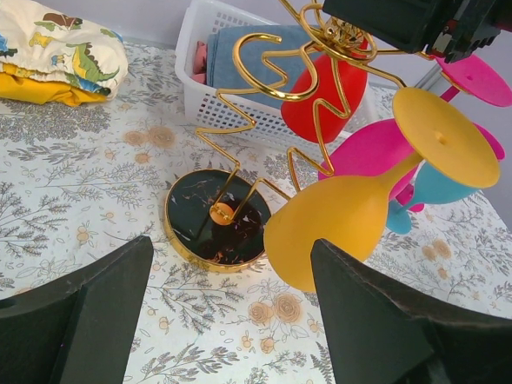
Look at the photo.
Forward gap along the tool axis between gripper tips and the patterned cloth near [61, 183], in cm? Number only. 21.0
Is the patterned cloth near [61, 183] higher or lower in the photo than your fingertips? higher
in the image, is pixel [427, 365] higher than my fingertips no
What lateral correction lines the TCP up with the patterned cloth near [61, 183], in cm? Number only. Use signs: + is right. -21.7
